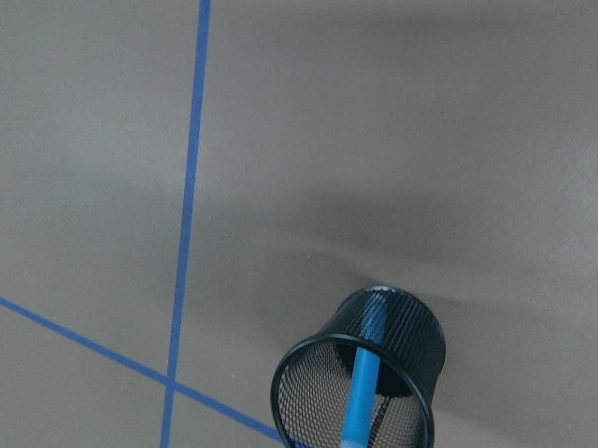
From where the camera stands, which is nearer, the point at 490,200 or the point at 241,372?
the point at 490,200

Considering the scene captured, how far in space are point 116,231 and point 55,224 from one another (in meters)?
0.08

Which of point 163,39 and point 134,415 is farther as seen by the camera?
point 134,415

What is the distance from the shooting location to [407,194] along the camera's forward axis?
294 mm

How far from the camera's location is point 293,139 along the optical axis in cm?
32.2

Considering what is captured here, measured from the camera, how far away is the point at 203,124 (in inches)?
13.88

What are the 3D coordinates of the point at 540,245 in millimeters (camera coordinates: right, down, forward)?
(149, 15, 266)

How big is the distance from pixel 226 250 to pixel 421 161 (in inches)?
6.88

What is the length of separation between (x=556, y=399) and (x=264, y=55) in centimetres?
30.9

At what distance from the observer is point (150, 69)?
36.4 centimetres

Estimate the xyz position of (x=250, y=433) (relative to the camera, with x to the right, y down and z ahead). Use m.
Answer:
(-0.043, 0.189, 0.384)

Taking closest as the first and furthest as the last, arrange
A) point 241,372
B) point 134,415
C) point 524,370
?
point 524,370 < point 241,372 < point 134,415

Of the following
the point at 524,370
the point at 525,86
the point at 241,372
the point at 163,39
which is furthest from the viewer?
the point at 241,372

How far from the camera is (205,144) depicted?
35.5cm

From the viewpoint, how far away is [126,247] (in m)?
0.41

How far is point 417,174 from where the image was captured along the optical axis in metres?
0.29

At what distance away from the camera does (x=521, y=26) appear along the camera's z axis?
9.96 inches

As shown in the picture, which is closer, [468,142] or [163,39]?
[468,142]

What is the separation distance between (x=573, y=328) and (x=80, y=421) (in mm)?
492

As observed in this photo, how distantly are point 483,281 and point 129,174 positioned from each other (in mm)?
309

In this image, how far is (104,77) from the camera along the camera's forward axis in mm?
386

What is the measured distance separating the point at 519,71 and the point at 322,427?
251 millimetres

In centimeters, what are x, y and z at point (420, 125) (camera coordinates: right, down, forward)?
(8.0, -6.4, 28.4)
